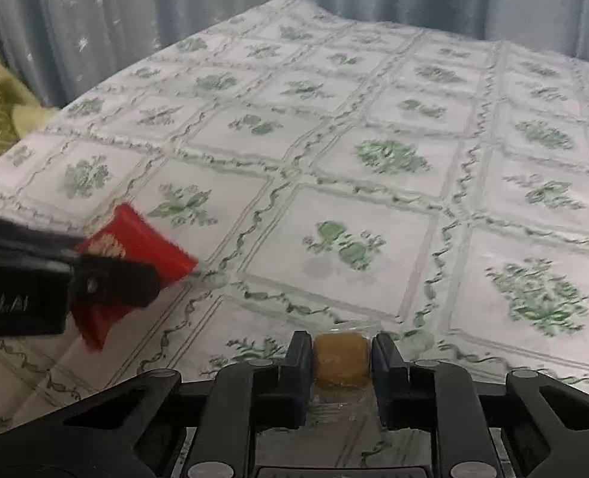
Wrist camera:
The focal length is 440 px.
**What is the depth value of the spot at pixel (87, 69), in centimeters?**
95 cm

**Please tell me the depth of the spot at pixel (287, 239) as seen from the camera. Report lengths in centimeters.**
23 cm

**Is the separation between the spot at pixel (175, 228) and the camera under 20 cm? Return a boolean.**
false

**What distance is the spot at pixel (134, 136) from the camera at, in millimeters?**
337 mm

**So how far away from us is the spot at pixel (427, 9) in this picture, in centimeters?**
59 cm

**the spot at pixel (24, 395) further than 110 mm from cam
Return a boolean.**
true

